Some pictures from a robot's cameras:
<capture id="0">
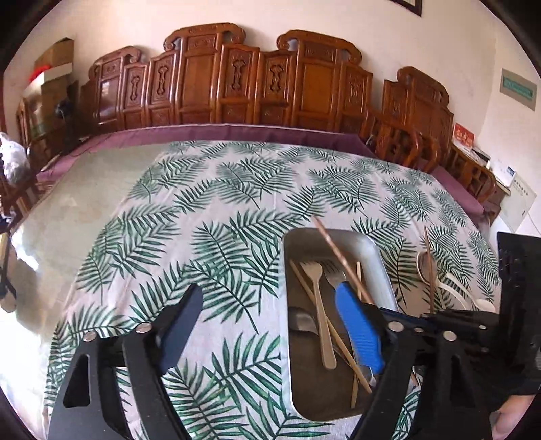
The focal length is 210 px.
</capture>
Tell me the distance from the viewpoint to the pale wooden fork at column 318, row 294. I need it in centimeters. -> 22.2 centimetres.
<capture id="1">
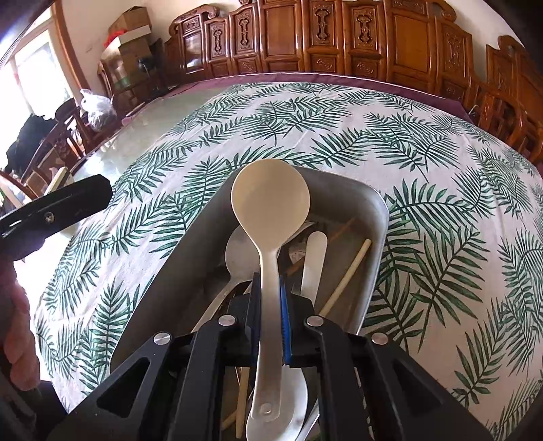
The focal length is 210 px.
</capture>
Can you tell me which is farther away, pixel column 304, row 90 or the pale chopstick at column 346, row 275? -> Pixel column 304, row 90.
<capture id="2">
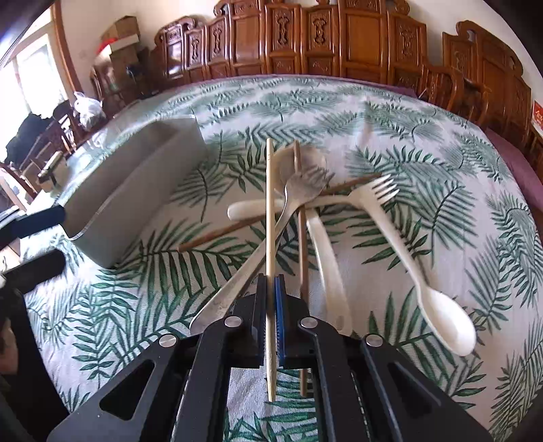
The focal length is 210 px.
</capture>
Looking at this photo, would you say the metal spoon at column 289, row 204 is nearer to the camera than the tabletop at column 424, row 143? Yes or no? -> Yes.
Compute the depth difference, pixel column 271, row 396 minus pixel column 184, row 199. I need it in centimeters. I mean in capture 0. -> -19.7 centimetres.
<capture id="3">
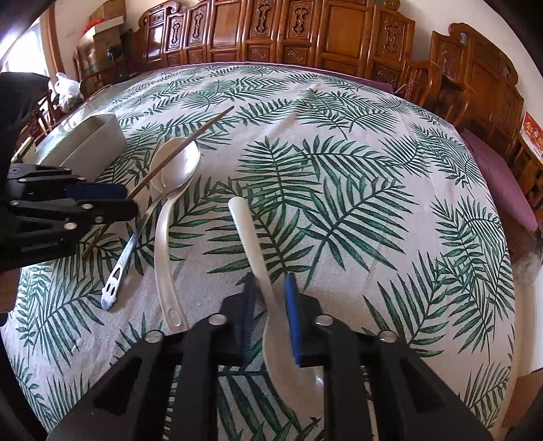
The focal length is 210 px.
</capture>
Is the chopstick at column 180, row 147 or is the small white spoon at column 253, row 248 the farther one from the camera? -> The chopstick.
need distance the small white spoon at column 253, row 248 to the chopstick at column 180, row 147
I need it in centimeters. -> 11.3 centimetres.
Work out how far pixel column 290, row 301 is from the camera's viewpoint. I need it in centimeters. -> 9.7 centimetres.
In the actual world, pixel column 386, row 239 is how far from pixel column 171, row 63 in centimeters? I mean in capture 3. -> 173.9 centimetres.
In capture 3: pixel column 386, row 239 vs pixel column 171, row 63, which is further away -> Pixel column 171, row 63.
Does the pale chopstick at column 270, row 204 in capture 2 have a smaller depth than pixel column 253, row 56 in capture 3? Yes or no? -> Yes.
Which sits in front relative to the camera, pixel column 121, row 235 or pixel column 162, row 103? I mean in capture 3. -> Pixel column 121, row 235.
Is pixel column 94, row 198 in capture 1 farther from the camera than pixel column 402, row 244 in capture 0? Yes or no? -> No.
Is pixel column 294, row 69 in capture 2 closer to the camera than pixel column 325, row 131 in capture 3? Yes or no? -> No.
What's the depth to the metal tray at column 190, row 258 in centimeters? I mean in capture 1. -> 14.2 centimetres.
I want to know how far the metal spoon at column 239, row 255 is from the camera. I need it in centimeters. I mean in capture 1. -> 15.7 centimetres.
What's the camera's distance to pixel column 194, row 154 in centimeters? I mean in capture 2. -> 23.5 centimetres.
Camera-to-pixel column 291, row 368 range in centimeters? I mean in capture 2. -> 6.6 centimetres.
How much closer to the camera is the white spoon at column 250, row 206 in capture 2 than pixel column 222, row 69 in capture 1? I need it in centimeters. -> 92.0 centimetres.
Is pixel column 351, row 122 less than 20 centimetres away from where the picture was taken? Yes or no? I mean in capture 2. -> No.
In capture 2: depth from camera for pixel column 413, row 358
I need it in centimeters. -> 9.4 centimetres.
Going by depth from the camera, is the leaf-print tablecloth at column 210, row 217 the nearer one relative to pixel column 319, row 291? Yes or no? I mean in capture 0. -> No.
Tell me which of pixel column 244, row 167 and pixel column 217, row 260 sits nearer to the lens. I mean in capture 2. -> Pixel column 217, row 260.
